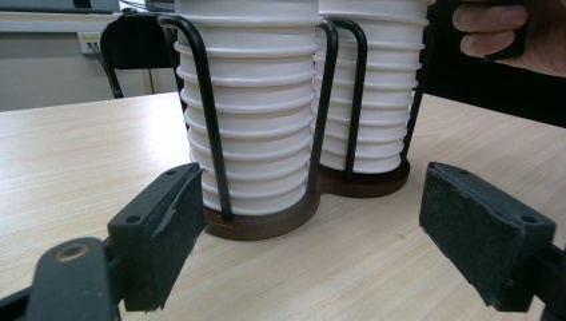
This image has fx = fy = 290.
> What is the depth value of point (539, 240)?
I'd say 63mm.
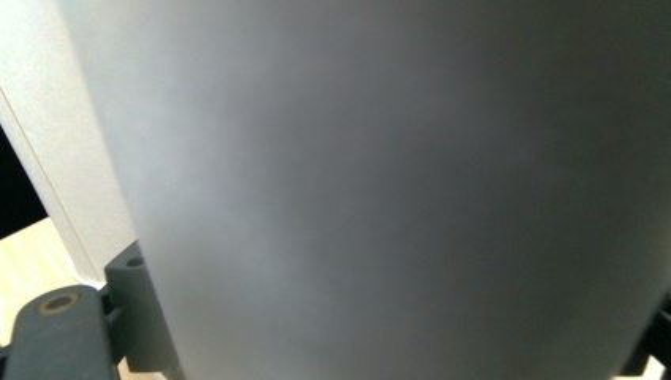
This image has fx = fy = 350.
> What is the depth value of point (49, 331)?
I'd say 60mm.
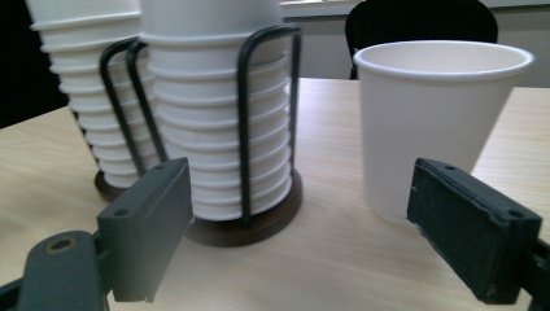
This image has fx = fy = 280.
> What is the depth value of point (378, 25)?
I'd say 901mm.
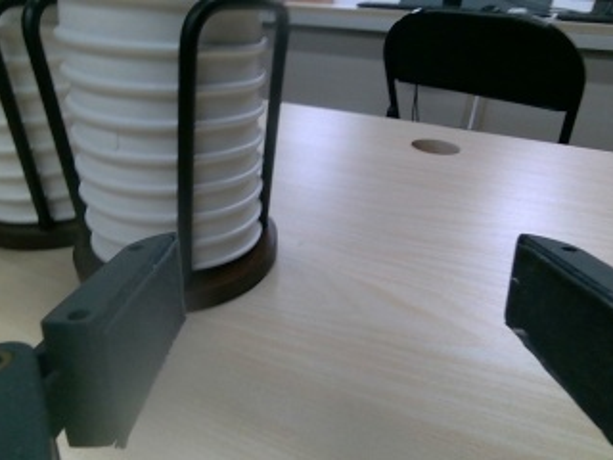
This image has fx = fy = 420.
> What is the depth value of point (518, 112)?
I'd say 1383mm.
